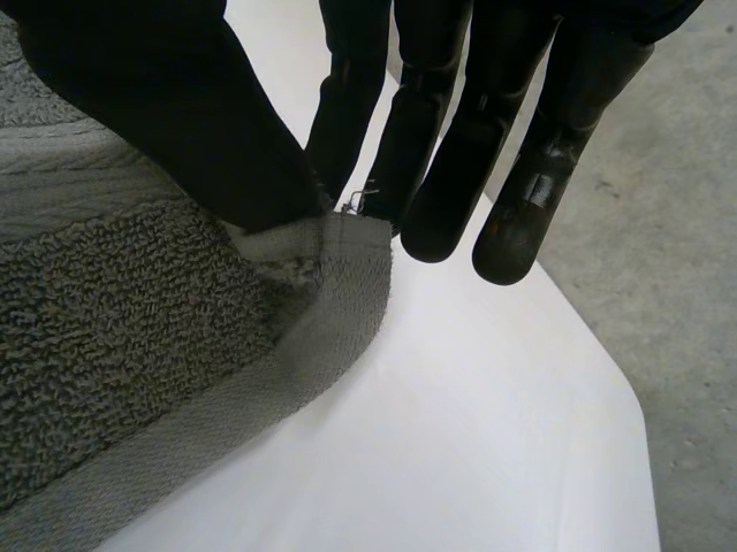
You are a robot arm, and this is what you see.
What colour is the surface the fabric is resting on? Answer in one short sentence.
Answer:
The surface is white.
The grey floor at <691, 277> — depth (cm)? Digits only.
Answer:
47.9
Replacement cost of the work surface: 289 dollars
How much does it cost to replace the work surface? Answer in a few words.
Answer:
289 dollars
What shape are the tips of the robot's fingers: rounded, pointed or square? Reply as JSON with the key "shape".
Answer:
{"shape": "rounded"}
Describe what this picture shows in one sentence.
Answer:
A black robotic hand grips the corner of a grey towel on a white tabletop, with a grey floor visible beyond the edge.
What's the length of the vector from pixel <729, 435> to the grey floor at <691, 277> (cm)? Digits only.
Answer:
19.7
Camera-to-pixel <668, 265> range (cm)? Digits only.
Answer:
48.5
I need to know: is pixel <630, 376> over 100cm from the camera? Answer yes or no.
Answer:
No.
